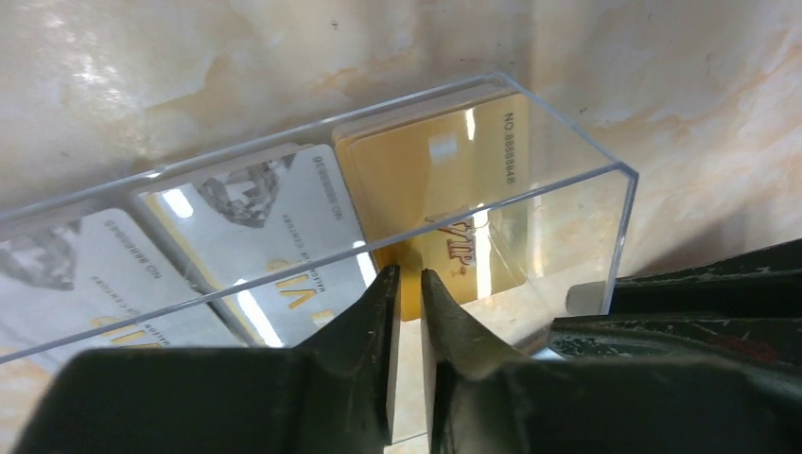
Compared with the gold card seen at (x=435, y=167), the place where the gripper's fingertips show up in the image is lower.
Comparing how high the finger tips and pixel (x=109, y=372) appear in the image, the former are higher.
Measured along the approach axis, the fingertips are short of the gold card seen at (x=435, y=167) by 0.6 inches.
